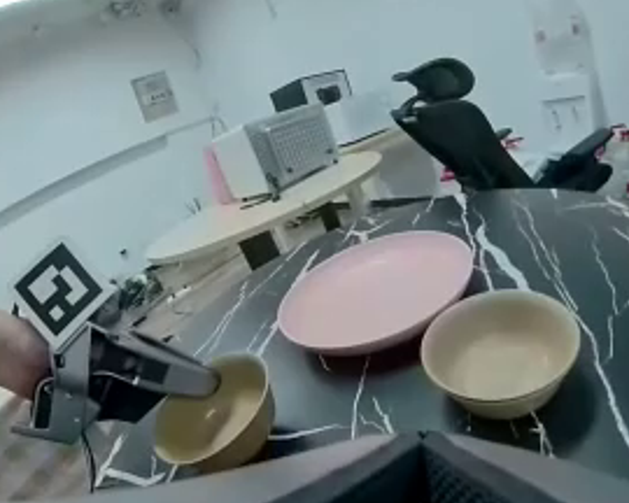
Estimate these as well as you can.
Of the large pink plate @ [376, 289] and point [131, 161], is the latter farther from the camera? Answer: Yes
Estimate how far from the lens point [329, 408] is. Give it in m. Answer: The depth is 0.309 m.
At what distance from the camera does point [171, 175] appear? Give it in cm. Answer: It's about 453.4 cm away.
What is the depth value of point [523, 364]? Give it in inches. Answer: Around 9.4 in.
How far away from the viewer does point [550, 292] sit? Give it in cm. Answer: Close to 30.7 cm.
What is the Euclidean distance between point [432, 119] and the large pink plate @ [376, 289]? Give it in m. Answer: They're about 0.803 m apart.
